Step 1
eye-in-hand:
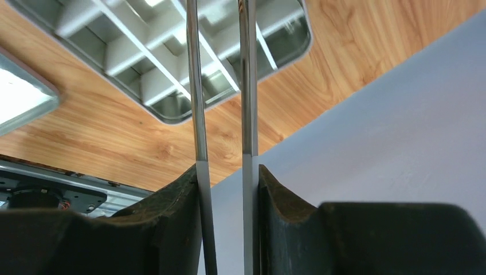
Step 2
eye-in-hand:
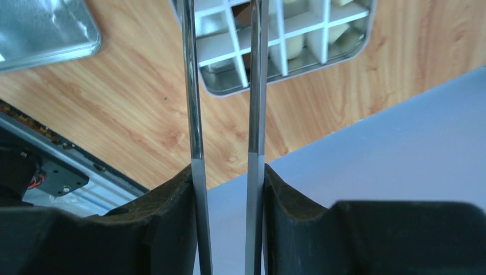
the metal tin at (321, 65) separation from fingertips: 18.5 centimetres
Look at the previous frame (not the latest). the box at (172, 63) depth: 24.7 centimetres
